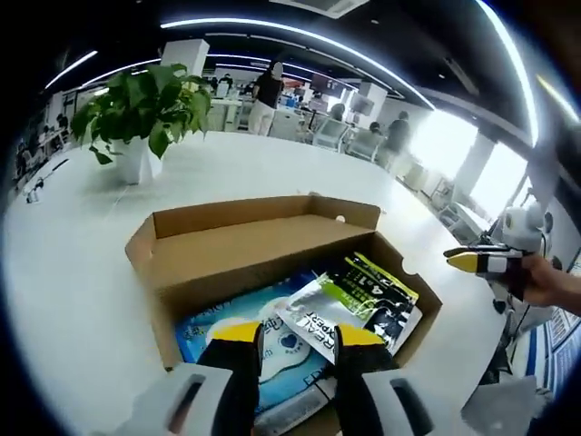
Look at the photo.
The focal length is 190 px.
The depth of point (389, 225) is 504 millimeters.
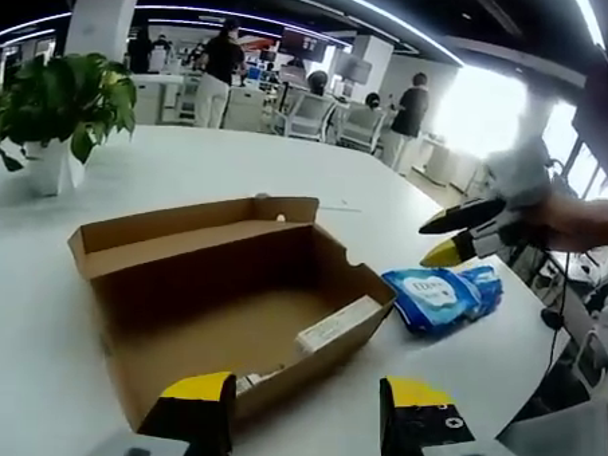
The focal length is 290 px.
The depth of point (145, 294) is 255 millimeters.
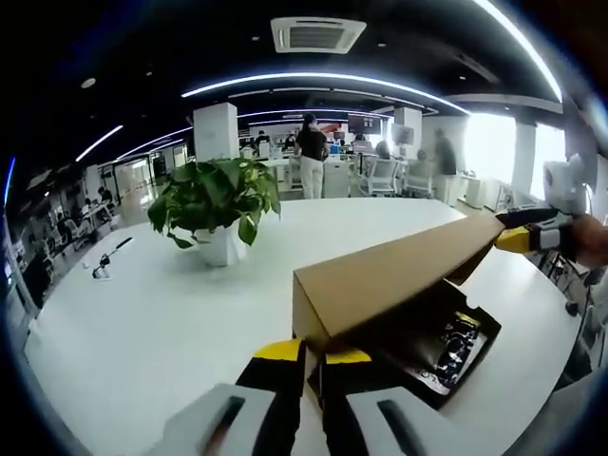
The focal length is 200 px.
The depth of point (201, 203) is 376 millimeters.
